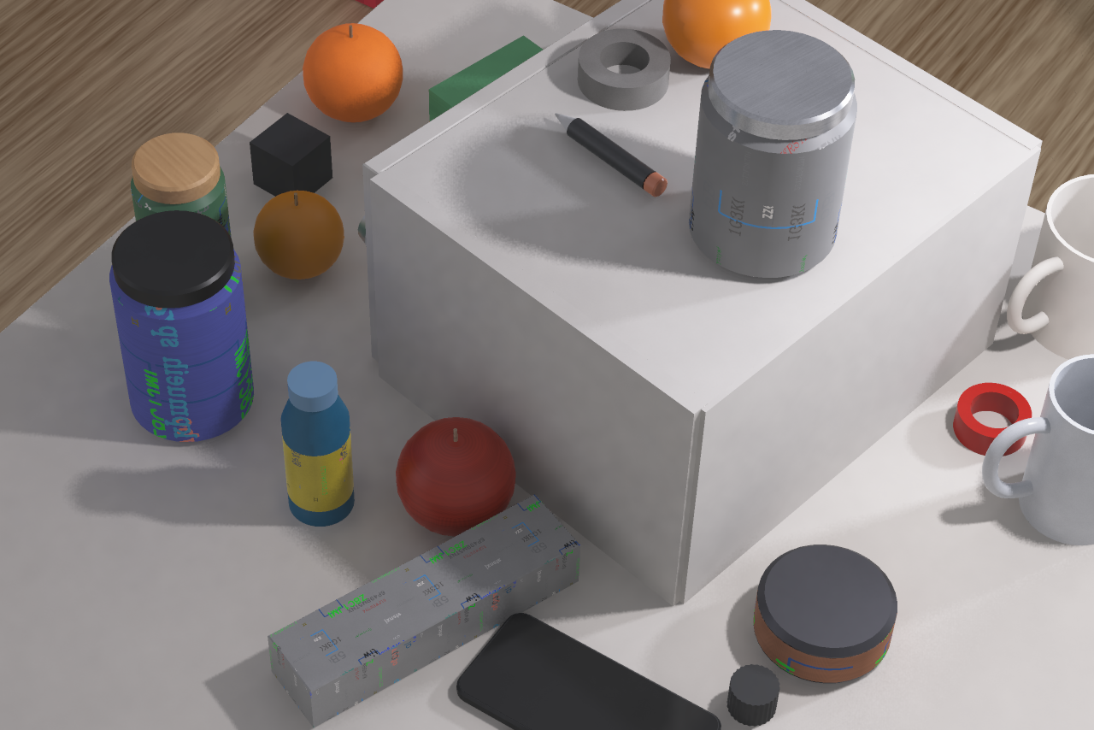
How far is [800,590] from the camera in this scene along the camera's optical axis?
1373mm

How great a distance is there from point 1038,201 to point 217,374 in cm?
156.9

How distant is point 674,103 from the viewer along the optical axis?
4.767 feet

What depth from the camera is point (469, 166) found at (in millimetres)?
1408

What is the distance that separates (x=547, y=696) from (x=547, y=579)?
78mm

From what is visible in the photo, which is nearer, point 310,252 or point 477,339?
point 477,339

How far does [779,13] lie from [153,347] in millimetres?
471

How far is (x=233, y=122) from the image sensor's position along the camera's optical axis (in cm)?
283.3

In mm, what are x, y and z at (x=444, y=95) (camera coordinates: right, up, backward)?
(-75, 196, -1646)

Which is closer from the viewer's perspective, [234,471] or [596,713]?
[596,713]

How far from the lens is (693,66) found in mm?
1478

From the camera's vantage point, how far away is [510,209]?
1382 millimetres

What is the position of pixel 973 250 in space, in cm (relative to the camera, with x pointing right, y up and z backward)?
(27.2, 7.3, -144.2)

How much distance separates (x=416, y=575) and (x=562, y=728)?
0.422 ft

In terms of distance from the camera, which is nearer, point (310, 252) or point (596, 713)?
point (596, 713)

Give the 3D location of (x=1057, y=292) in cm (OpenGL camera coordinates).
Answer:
(34.4, 4.9, -152.5)

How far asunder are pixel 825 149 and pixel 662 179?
0.141 m

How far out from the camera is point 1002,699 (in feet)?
4.478

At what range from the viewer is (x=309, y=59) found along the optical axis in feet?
5.475

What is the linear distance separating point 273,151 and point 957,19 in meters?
1.603

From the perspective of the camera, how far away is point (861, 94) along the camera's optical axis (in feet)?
4.800
